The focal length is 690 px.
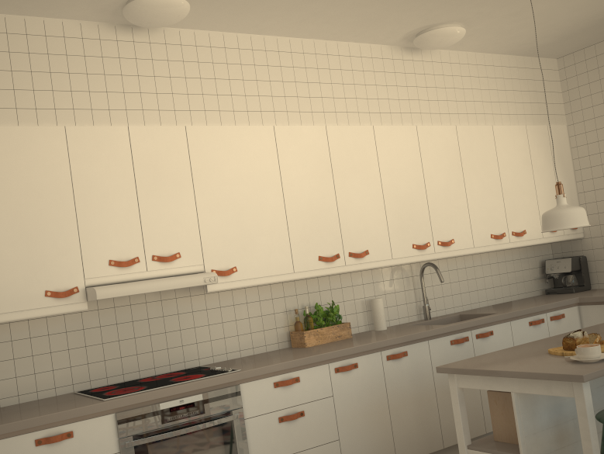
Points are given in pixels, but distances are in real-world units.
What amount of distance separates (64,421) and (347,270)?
6.62 feet

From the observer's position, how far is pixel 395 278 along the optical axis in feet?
16.7

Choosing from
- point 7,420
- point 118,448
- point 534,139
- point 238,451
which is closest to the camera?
point 7,420

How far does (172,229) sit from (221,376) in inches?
33.5

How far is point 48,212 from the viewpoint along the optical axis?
11.2ft

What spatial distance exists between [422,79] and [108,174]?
251cm

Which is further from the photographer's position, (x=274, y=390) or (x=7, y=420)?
(x=274, y=390)

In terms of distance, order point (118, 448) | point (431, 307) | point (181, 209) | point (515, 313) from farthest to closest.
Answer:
point (431, 307) → point (515, 313) → point (181, 209) → point (118, 448)

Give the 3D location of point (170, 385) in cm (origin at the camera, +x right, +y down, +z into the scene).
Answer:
(-66, 80, 343)

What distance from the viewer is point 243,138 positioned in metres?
4.12

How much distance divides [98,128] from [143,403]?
4.76 feet

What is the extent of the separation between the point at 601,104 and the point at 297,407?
3658mm

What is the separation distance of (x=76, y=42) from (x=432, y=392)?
2973mm

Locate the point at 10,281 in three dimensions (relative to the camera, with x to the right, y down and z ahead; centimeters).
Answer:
(-141, 26, 326)

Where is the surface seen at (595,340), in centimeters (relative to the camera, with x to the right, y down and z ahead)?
(136, 53, 324)

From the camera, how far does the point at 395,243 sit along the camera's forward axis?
15.4 feet

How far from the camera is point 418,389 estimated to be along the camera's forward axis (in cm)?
434

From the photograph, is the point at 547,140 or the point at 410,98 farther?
the point at 547,140

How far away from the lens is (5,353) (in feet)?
11.5

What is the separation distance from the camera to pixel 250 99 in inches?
165

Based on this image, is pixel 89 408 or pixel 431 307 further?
pixel 431 307

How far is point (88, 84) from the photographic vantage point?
11.9 feet

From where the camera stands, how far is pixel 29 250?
10.9ft
